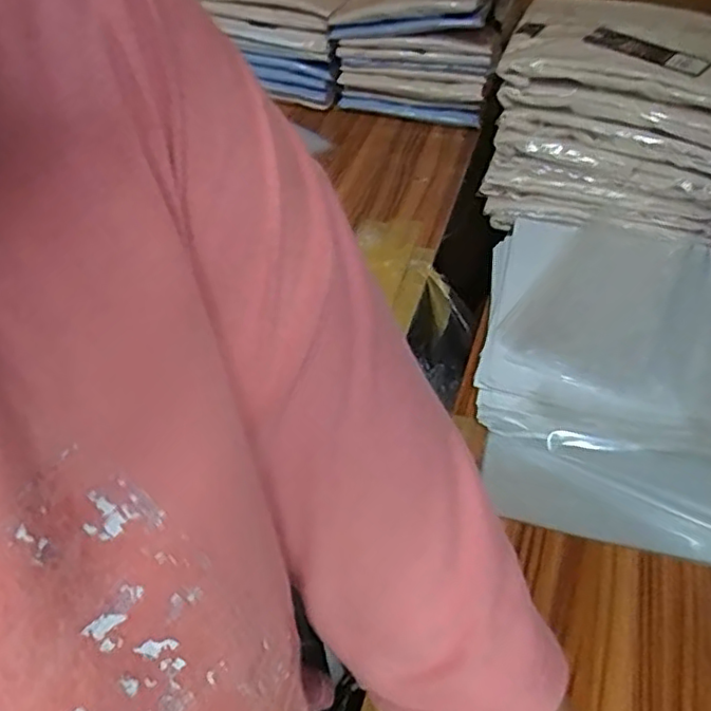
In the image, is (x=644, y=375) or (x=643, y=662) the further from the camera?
(x=644, y=375)

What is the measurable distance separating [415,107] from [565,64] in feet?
1.216

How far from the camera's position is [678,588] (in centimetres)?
46.7

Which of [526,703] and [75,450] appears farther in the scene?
[526,703]

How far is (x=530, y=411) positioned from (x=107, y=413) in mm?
462

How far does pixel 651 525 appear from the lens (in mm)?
523

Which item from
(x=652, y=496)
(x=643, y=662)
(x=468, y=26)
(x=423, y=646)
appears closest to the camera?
(x=423, y=646)

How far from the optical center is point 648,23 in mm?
714

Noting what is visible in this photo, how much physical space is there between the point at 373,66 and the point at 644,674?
830 mm

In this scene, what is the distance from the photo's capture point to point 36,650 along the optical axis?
14.9 cm

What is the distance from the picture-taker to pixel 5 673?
148 mm

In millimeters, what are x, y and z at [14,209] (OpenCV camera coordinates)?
(-75, -32, 147)

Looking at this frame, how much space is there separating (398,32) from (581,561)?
715mm

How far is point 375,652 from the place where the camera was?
0.258 meters

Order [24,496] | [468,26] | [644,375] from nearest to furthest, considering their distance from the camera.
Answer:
[24,496]
[644,375]
[468,26]

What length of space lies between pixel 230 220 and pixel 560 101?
1.933 feet

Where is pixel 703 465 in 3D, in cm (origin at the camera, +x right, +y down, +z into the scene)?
(28.1, 8.9, 53.3)

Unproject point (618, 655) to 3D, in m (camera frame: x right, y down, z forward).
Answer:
(0.179, 0.204, 0.452)

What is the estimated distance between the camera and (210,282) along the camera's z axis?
17.3 cm

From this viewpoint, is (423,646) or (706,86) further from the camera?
(706,86)

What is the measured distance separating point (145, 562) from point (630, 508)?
1.487ft

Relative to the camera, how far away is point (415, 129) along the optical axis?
3.225 feet

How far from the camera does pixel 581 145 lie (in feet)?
2.228
